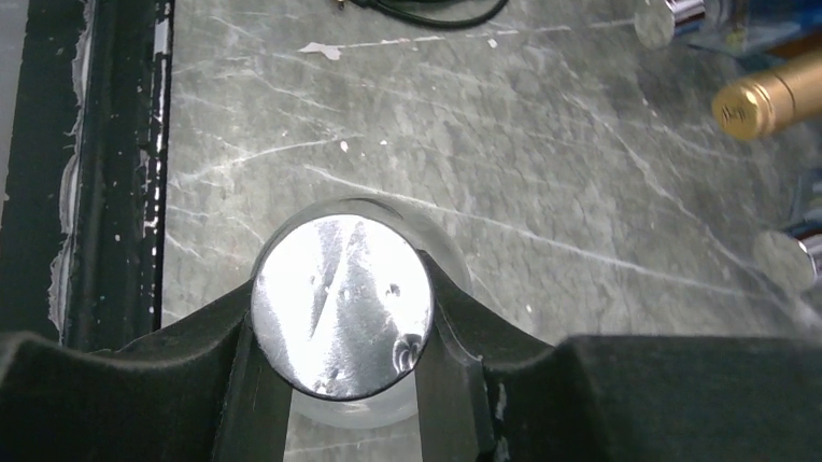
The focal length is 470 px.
Q: The round silver cap at (341, 292) width?
Options: 3.3 cm | 2.1 cm
A: 3.3 cm
